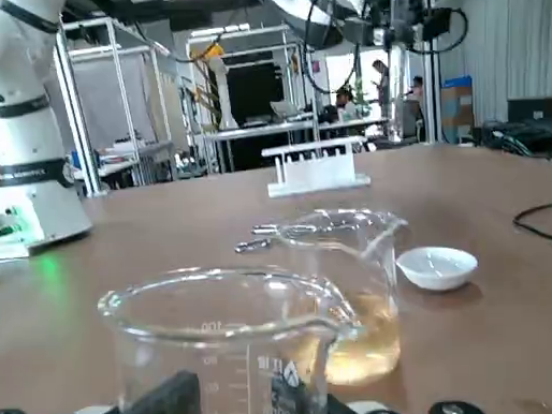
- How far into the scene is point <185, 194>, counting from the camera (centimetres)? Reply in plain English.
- Looks like 108.0 centimetres.
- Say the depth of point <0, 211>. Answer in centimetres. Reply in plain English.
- Point <0, 211> sits about 69.4 centimetres away.
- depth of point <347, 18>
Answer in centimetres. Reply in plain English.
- That's 61.2 centimetres.
